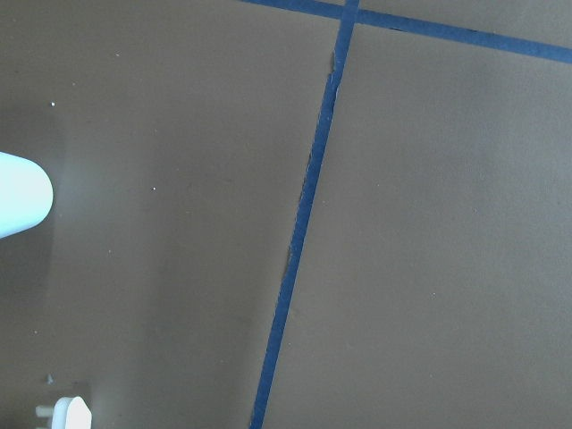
Query: How far does the camera sit from the spot at <549, 95> (inches)?
Result: 11.7 inches.
Query: Would you say the spot at <250, 111> lies more than 9 inches from where the camera is? Yes or no?
Result: Yes.
Query: I'm wondering how far the spot at <22, 130> is from the spot at <529, 216>. I need it in inches.
Result: 15.8 inches.
Query: Please determine how far apart the spot at <250, 111> and the spot at <147, 302> are. I need it in inches.
Result: 6.9 inches.
